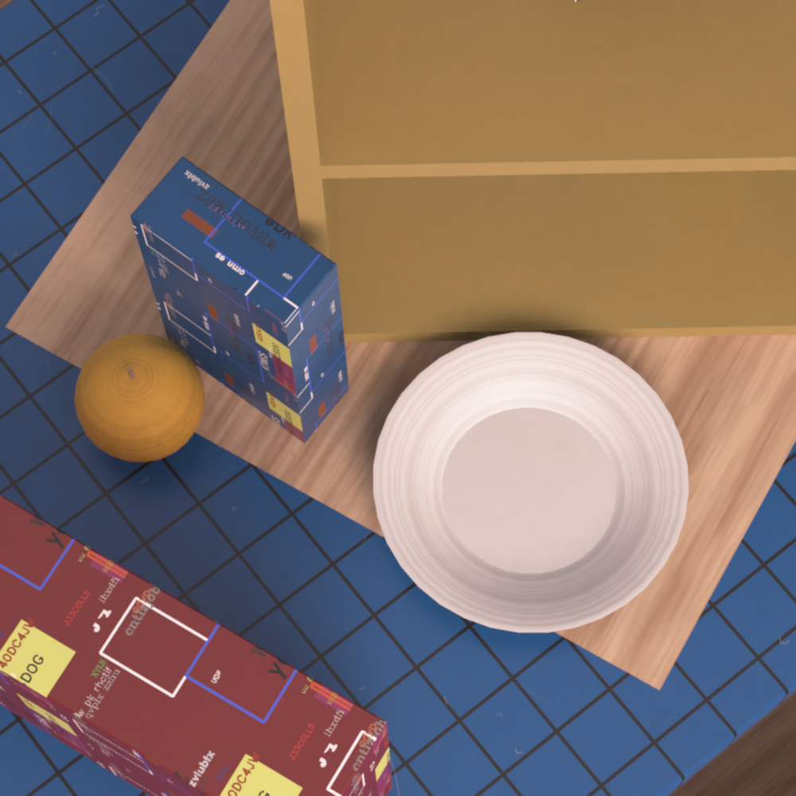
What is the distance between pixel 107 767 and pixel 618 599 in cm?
25.5

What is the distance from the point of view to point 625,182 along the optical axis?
3.640 ft

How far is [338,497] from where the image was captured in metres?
1.066

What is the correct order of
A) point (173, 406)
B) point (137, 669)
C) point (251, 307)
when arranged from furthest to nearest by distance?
1. point (173, 406)
2. point (251, 307)
3. point (137, 669)

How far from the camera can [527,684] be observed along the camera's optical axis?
1.033m

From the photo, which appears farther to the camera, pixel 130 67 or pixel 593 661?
pixel 130 67

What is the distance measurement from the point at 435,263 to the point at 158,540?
0.653ft

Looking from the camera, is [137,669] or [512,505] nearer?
[137,669]

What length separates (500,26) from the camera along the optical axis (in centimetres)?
92.4

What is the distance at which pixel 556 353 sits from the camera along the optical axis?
3.514ft

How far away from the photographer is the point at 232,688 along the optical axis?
87.6cm

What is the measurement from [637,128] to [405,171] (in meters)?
0.100

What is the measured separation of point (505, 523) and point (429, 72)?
0.811 feet

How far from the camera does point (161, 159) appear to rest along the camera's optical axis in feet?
3.709

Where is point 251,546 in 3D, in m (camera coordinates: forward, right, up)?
(1.058, -0.072, -0.073)

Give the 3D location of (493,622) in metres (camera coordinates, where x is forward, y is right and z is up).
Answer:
(1.021, 0.046, -0.107)

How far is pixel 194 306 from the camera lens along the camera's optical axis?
999 mm
